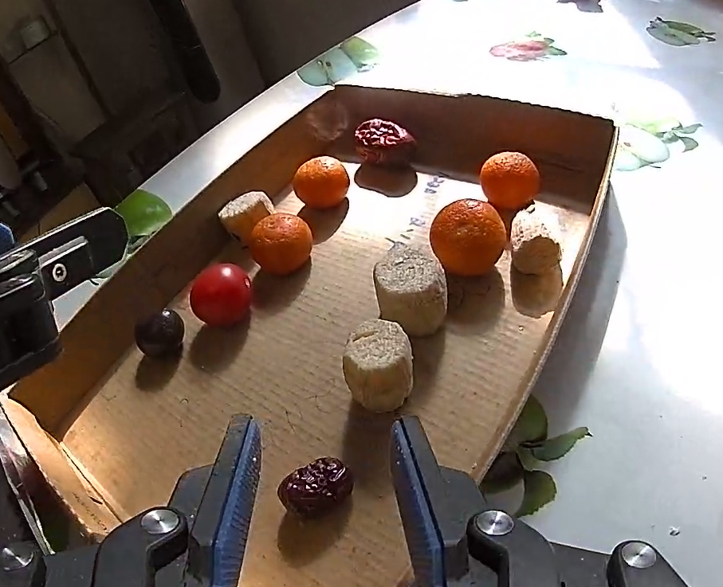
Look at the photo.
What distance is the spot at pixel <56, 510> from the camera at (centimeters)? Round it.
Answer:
That's 18 cm.
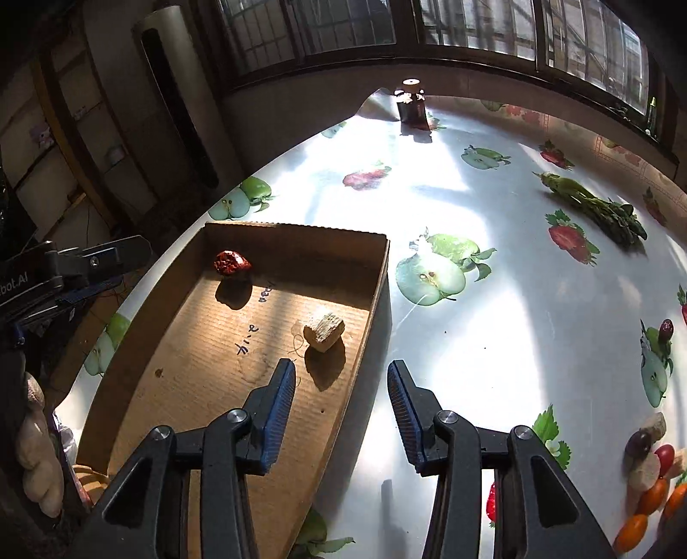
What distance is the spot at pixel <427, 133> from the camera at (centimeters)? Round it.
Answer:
That's 40 cm.
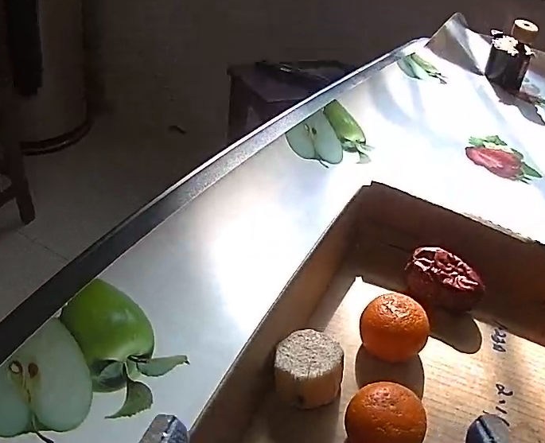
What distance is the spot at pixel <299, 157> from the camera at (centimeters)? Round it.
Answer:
That's 34 cm.
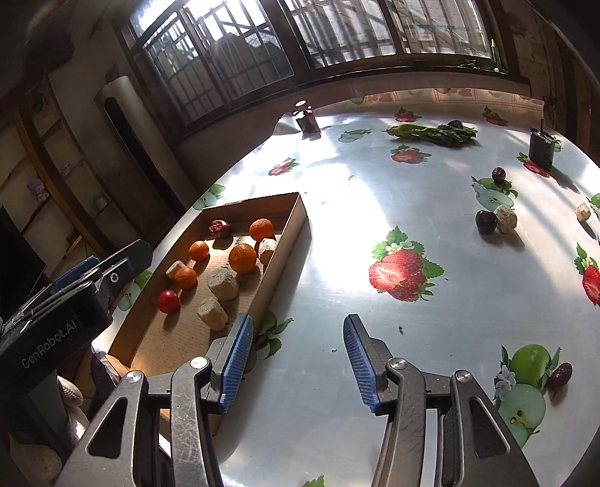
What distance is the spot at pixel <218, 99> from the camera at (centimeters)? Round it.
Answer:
That's 149 cm.
